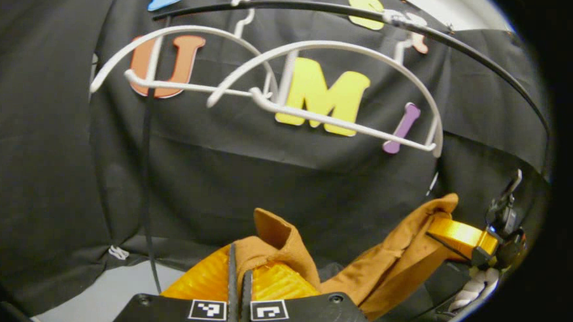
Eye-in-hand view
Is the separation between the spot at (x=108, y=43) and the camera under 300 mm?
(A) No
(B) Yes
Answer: A
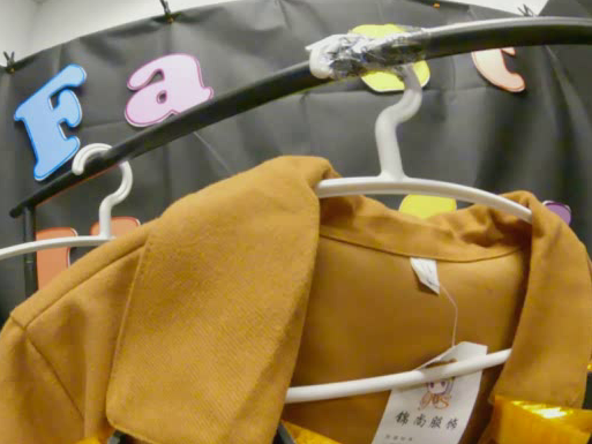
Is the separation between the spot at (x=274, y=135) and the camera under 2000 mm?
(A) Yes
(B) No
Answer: A
